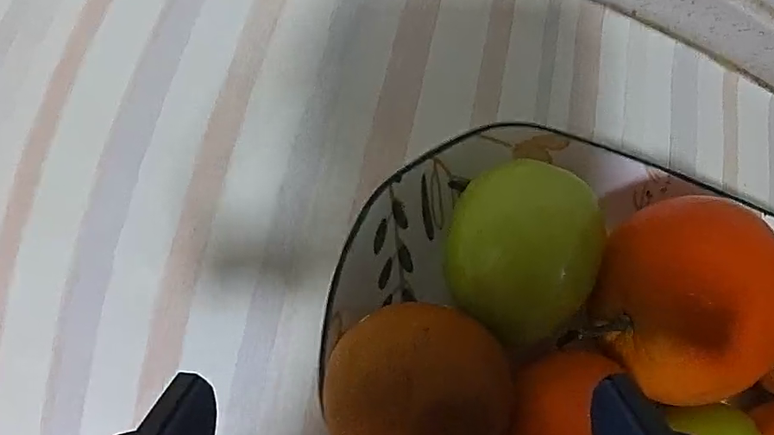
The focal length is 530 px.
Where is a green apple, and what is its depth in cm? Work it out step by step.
Pixel: (524, 249)
Endpoints: (460, 196), (587, 296)
Size in the image = √((587 − 460)² + (296 − 196)²) = 162 px
Physical size ≈ 4.8 cm
Depth = focal length × physical size / size in the image = 530 × 4.8 / 162 = 15.7 cm
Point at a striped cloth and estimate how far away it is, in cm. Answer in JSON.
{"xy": [87, 141], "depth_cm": 17.8}
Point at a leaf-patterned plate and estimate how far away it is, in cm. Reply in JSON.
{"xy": [394, 249], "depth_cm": 17.5}
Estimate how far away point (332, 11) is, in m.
0.204
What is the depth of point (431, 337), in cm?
12.9
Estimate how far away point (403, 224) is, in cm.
17.5
